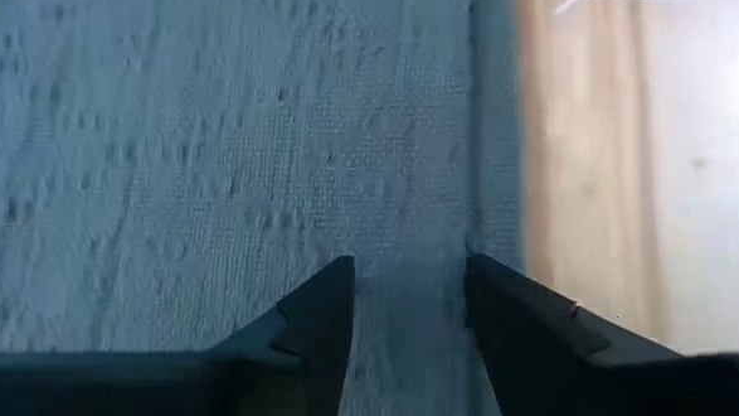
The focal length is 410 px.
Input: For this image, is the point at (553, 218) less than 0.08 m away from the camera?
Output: no
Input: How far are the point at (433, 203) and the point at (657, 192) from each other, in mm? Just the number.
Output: 64
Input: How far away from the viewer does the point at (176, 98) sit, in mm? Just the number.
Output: 135
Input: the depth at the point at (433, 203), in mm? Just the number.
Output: 120
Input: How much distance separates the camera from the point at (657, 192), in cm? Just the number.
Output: 11.4
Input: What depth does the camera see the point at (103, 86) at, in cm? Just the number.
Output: 13.8
